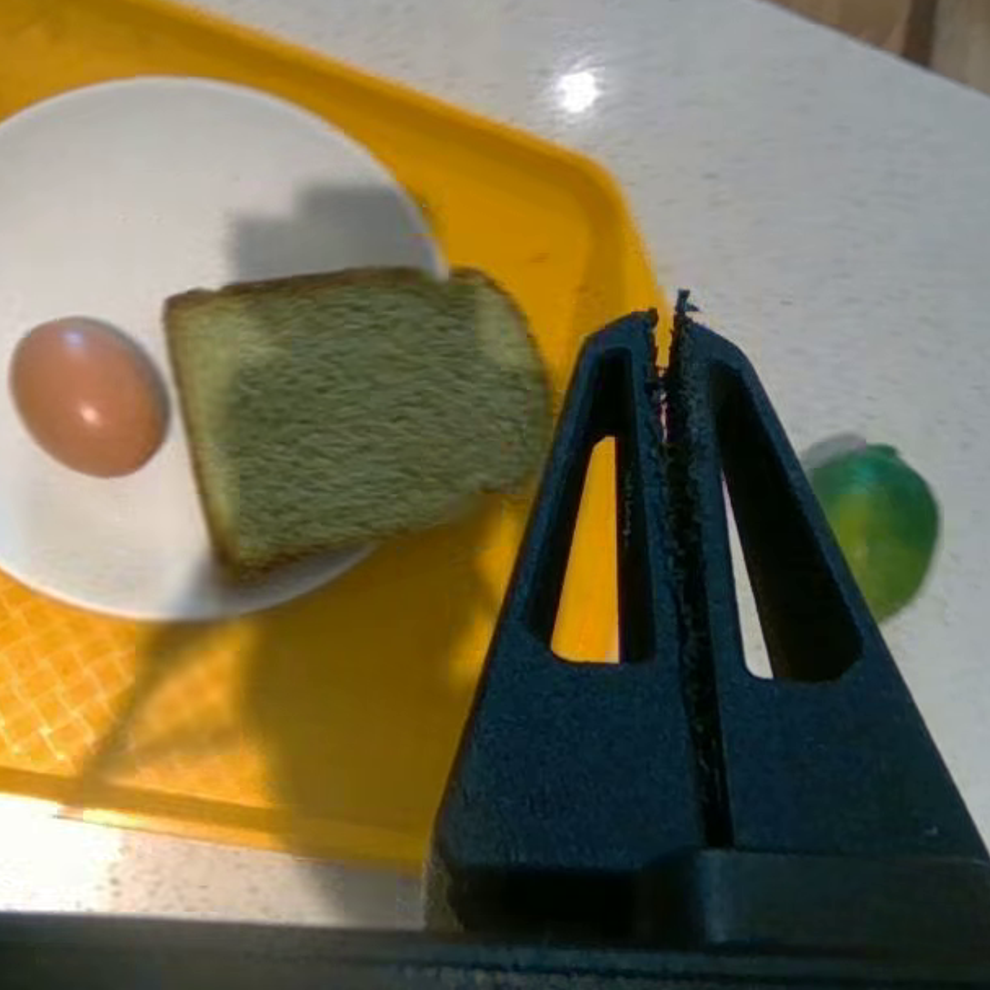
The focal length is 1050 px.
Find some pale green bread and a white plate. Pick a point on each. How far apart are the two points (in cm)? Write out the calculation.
Pale green bread: pixel (361, 375), depth ~ 38.8 cm
White plate: pixel (165, 185), depth ~ 39.5 cm
Gap in the image plane ~ 10.4 cm
Depth gap = 39.5 - 38.8 = 0.7 cm
Distance = sqrt(gap in the image plane**2 + depth gap**2) = sqrt(10.4**2 + 0.7**2) = 10.4 cm
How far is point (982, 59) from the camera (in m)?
1.72
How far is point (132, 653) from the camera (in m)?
0.38
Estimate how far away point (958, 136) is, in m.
0.56
